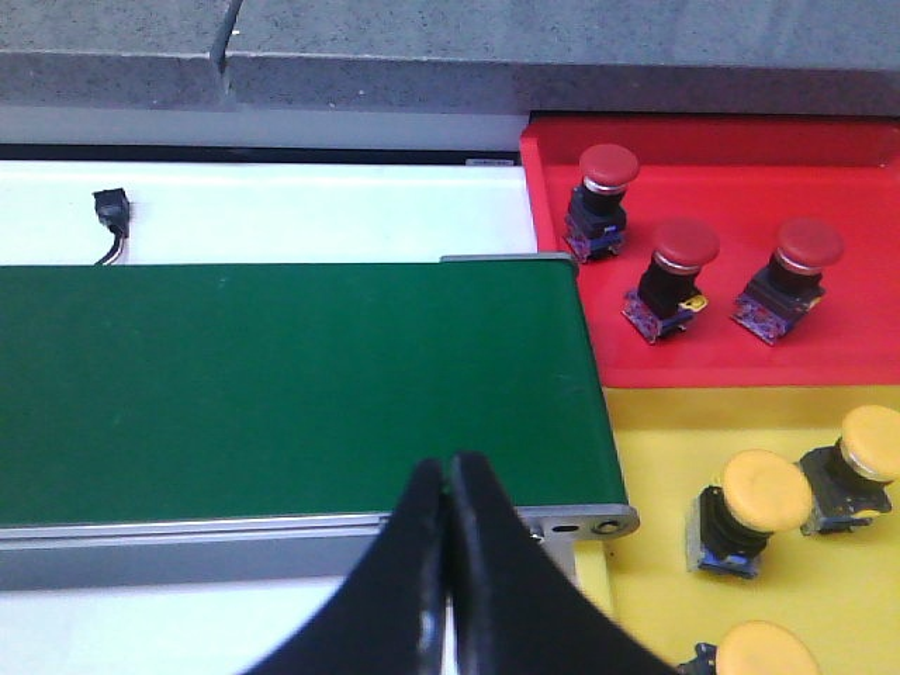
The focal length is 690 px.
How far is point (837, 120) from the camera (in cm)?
52.9
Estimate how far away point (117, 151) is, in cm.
54.2
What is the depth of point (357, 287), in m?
0.377
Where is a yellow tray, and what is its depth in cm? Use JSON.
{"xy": [830, 589], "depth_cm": 34.8}
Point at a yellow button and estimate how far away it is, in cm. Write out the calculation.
Location: (767, 491)
Opposite edges: (724, 496), (808, 484)
Apparent size = sqrt((808 - 724)**2 + (496 - 484)**2) = 85 px
Real size ~ 3.6 cm
Distance from the camera = focal length * real size / apparent size = 690 * 3.6 / 85 = 29.2 cm
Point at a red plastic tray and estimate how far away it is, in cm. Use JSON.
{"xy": [741, 175], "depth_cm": 55.4}
